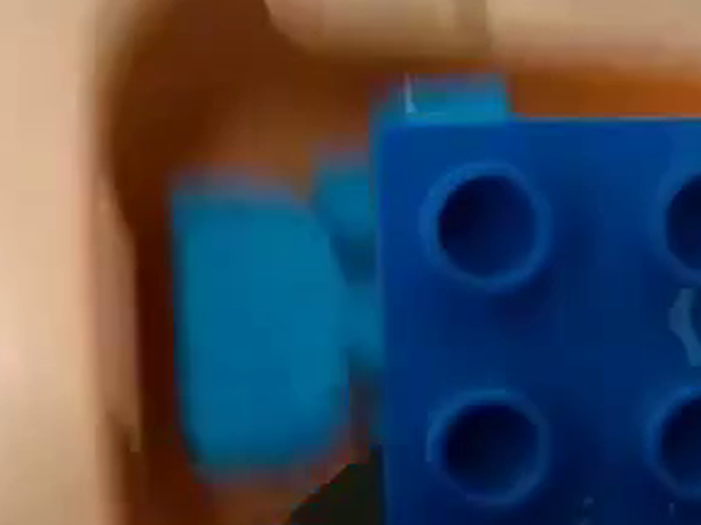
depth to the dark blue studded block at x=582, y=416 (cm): 5.8
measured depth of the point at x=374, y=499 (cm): 7.9
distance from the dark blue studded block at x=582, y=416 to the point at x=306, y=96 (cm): 18.1
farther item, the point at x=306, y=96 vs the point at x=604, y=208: point at x=306, y=96
